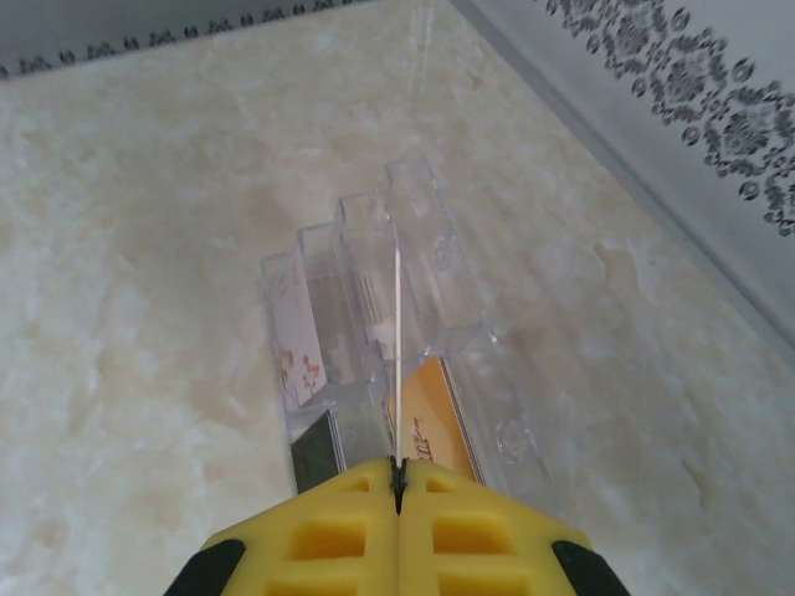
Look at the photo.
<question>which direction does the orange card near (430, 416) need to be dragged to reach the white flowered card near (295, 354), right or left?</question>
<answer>Left</answer>
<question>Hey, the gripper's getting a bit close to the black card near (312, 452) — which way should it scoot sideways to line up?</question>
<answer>Left</answer>
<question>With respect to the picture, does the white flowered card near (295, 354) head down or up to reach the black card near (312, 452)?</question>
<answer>Down</answer>
